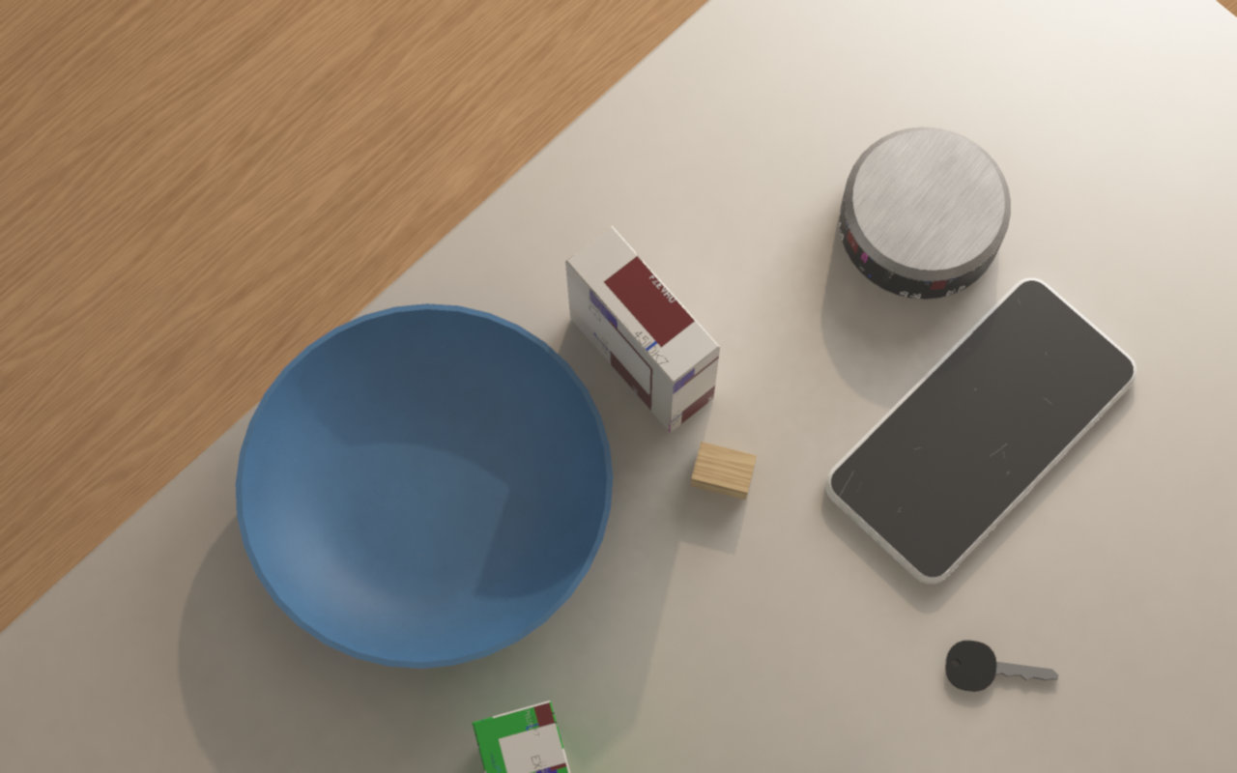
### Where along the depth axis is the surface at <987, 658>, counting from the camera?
about 96.7 cm

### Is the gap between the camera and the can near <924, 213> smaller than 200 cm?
yes

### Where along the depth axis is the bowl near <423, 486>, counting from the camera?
about 99.5 cm

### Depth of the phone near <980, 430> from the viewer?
about 99.8 cm

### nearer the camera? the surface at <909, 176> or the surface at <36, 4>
the surface at <909, 176>

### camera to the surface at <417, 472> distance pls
about 99.7 cm

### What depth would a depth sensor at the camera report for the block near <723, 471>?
about 98.6 cm

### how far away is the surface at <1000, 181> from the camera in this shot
about 101.1 cm

